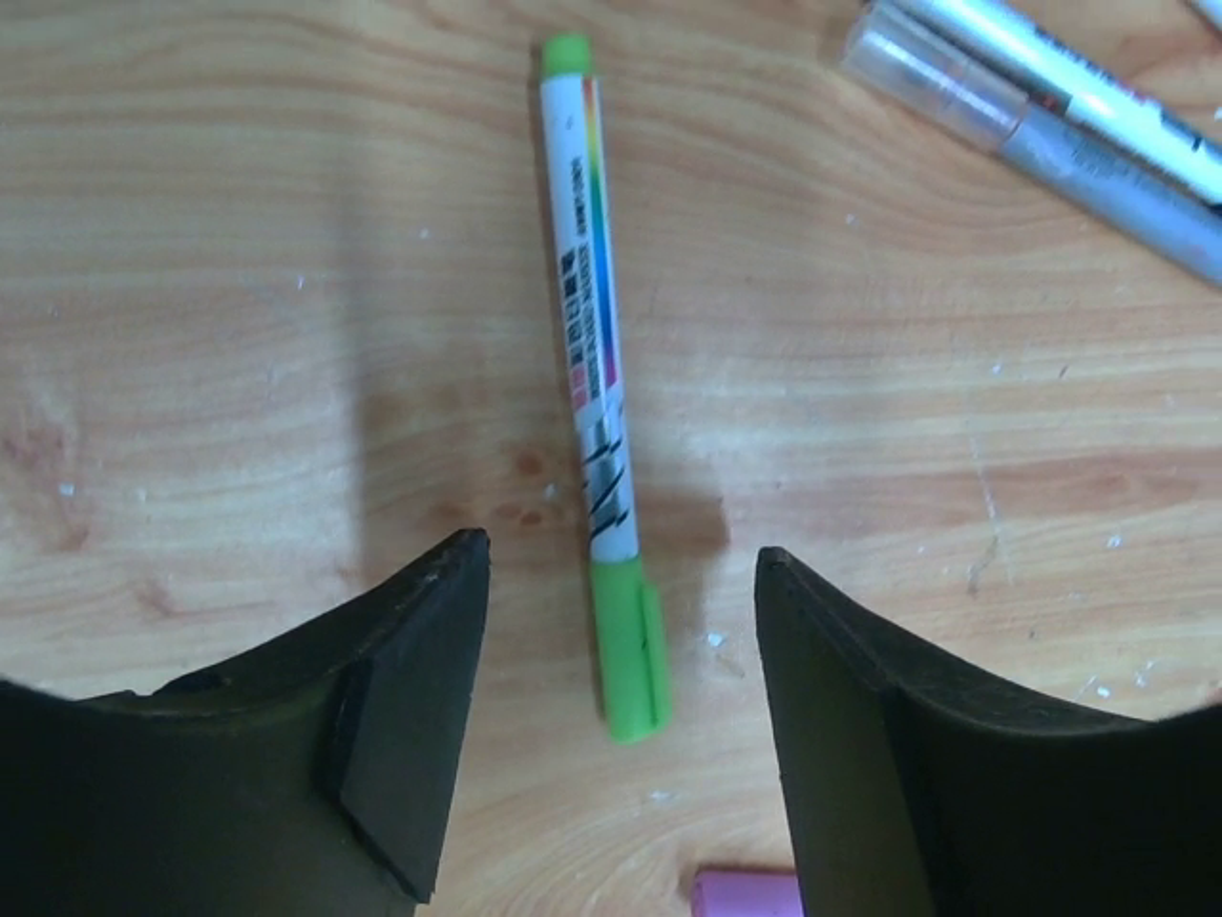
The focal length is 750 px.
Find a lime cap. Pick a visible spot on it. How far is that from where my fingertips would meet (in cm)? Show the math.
Where the fingertips would meet: pixel (619, 558), depth: about 14.9 cm
Lime cap: pixel (631, 629), depth: about 15.6 cm
Ahead = object depth - fingertip depth = 15.6 - 14.9 = 0.7 cm
Right of the fingertips: about 0.2 cm
Down from the fingertips: about 1.6 cm
Distance = sqrt(ahead^2 + right^2 + down^2) = sqrt(0.7^2 + 0.2^2 + 1.6^2) = 1.8 cm
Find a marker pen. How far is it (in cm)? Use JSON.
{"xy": [999, 37], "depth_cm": 14.8}
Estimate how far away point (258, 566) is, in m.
0.15
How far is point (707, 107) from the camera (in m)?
0.15
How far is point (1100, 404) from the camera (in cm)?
17.6
